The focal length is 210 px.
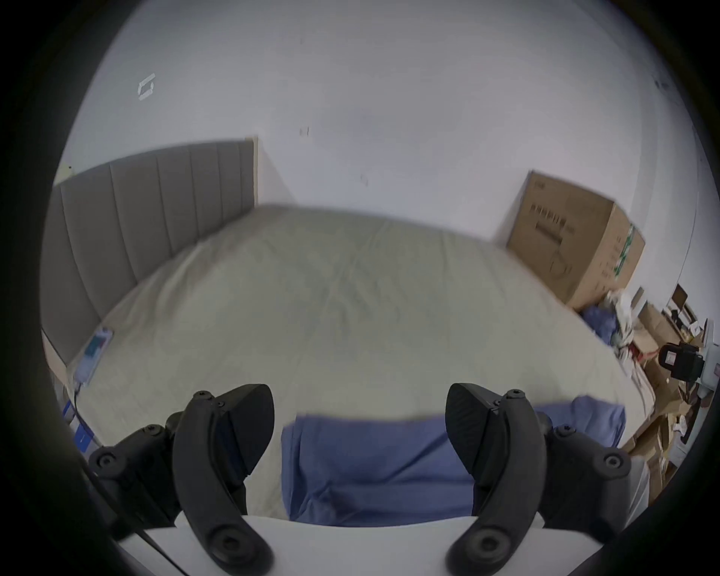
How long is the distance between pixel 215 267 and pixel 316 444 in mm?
512

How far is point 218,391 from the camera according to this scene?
0.247 m

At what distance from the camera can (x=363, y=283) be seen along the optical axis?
53.0cm

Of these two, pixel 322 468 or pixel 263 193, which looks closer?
pixel 322 468

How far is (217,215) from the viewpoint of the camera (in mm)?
719

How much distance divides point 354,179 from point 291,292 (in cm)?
79.7

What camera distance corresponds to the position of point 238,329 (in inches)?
13.85

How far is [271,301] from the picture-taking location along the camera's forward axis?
1.408 feet

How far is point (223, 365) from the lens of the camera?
0.935ft

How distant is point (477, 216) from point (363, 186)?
0.668m

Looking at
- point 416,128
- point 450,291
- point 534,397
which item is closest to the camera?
point 534,397

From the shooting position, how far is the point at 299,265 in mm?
560

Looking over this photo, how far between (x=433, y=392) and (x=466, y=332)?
0.184 metres

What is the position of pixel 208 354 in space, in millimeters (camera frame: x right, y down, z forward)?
(-258, 113, 292)

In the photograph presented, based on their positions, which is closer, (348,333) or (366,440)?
(366,440)

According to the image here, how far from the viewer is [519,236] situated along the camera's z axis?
996mm

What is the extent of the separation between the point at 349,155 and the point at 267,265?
29.51 inches

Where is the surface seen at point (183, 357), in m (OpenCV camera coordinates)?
(-0.305, 0.120, 0.271)

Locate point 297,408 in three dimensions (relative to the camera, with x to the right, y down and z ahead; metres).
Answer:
(-0.087, 0.167, 0.257)

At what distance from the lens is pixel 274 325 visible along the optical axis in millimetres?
377

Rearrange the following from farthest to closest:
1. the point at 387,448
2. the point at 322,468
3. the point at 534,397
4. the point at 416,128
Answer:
the point at 416,128 → the point at 534,397 → the point at 387,448 → the point at 322,468

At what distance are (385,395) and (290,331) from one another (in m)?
0.201

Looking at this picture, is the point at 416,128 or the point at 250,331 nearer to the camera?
the point at 250,331
